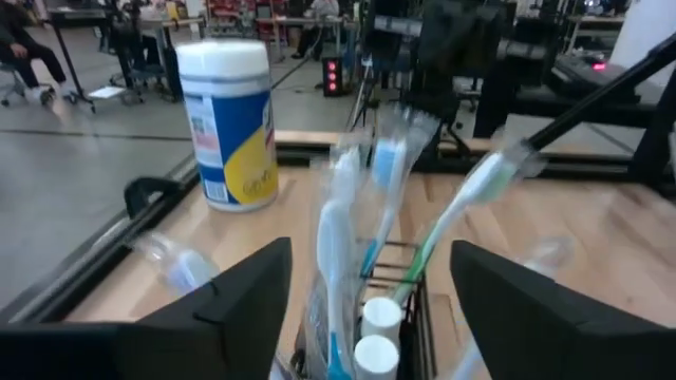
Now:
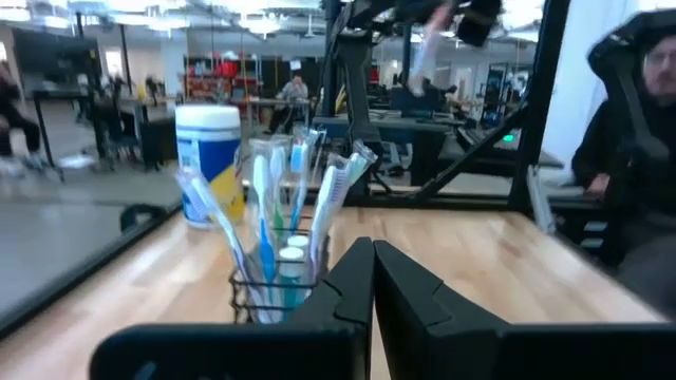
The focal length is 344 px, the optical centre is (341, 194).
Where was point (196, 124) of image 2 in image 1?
[208, 72]
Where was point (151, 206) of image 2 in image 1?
[162, 180]
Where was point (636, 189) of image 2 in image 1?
out of view
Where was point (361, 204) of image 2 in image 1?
[428, 170]
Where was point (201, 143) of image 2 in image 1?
[215, 100]
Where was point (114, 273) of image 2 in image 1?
[113, 289]
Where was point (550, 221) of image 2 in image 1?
out of view
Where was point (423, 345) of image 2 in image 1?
on the gripper
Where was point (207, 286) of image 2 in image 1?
hidden
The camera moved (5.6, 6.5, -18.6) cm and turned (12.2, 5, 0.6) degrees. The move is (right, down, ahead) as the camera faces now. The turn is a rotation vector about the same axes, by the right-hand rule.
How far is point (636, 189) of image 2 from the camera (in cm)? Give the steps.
Same point in image 1: out of view, so can't triangulate
Depth by eye ≈ 84.4 cm
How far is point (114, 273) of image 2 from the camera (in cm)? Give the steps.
Same point in image 1: (113, 289)
Lens distortion: small
Without the rotation = (113, 289) rotated by (-12.2, -5, -0.6) degrees = (44, 387)
Disparity in y = 387 - 273 = 114 px
Pixels from centre = 387 - 194 = 193 px
Depth = (focal length · move down - pixels from centre · move ahead) / disparity = (344 · 6.5 - 193 · (-18.6)) / 114 = (2236 - (-3589.8)) / 114 = 5825.8 / 114 = 51.1 cm
